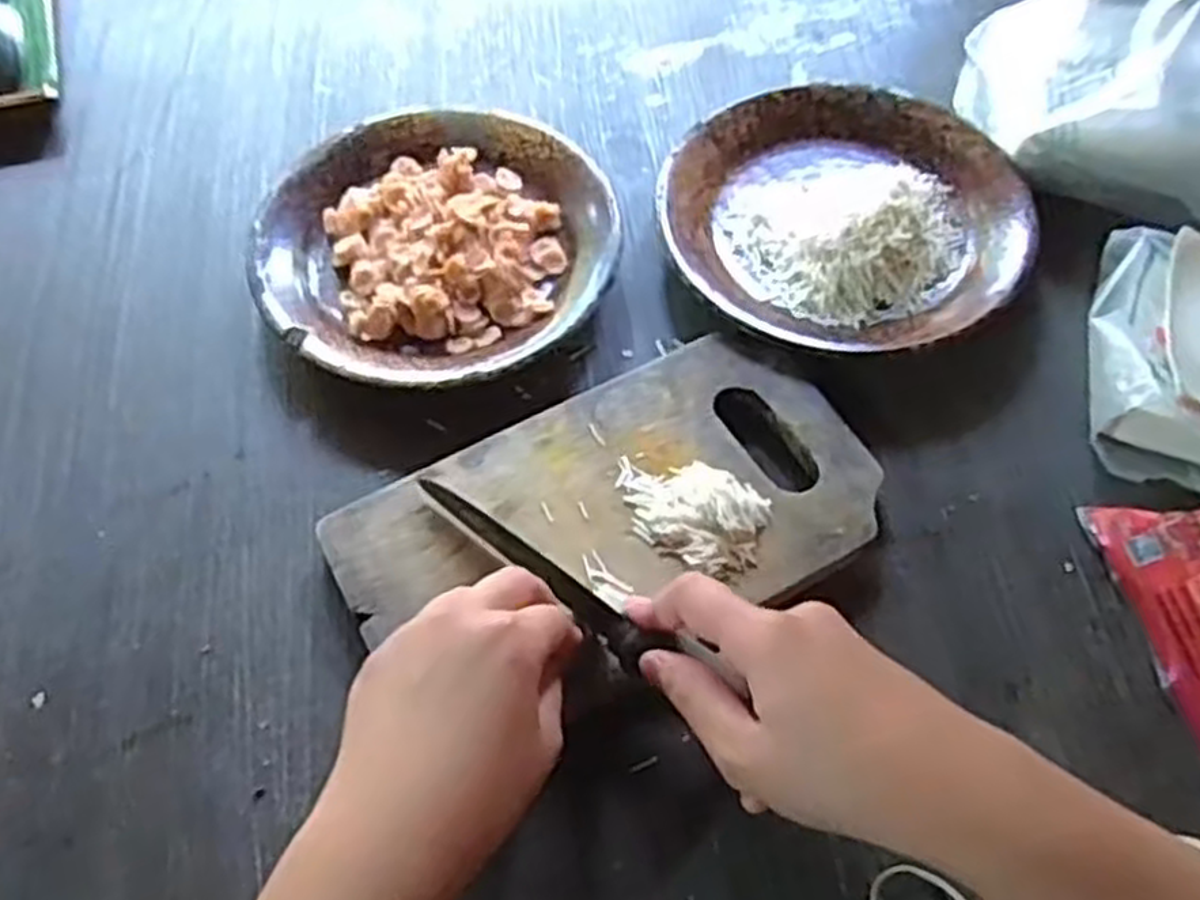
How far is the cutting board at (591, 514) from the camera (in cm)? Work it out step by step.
Edges: (365, 643), (842, 421)
Real size ≈ 23.6 cm
Apparent size = √((842 − 365)² + (643 − 421)²) = 526 px
Focal length ≈ 1000 px
Distance from the camera = focal length × real size / apparent size = 1000 × 23.6 / 526 = 44.9 cm
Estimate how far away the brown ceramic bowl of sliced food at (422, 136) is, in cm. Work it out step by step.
Edges: (249, 249), (619, 249)
Real size ≈ 19.3 cm
Apparent size = 619 − 249 = 370 px
Distance from the camera = focal length × real size / apparent size = 1000 × 19.3 / 370 = 52.2 cm
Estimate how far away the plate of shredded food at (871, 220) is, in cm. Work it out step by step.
Edges: (658, 220), (1037, 220)
Real size ≈ 19.8 cm
Apparent size = 1037 − 658 = 379 px
Distance from the camera = focal length × real size / apparent size = 1000 × 19.8 / 379 = 52.2 cm
